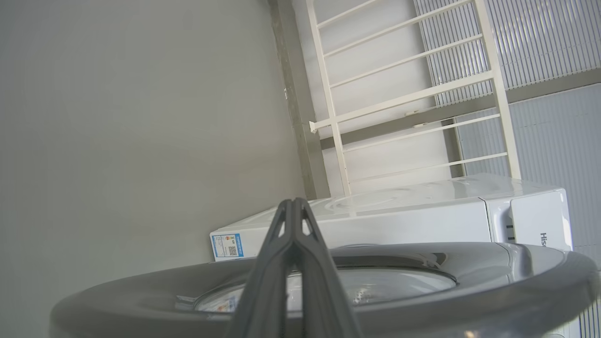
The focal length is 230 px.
| distance from camera to point <96, 236> | 42 centimeters |
| point <549, 66> distance from viewpoint | 89 centimeters |
| distance point <458, 216> to the white rack at <399, 93> | 86 centimeters |
| point-to-point distance point <296, 57>–point <96, 236> | 116 centimeters |
| point <195, 211> z-depth | 64 centimeters |
| farther item, point <458, 216> vs the white rack at <399, 93> | the white rack at <399, 93> |
| camera depth of point <324, 56> | 120 centimeters |
| depth at point <308, 60> | 128 centimeters |
